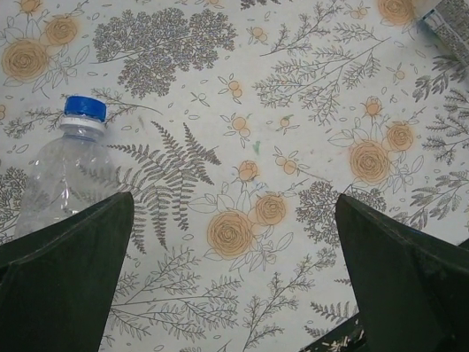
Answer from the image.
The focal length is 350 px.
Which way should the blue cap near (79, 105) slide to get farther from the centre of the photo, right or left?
left
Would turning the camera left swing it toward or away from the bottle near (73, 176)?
toward
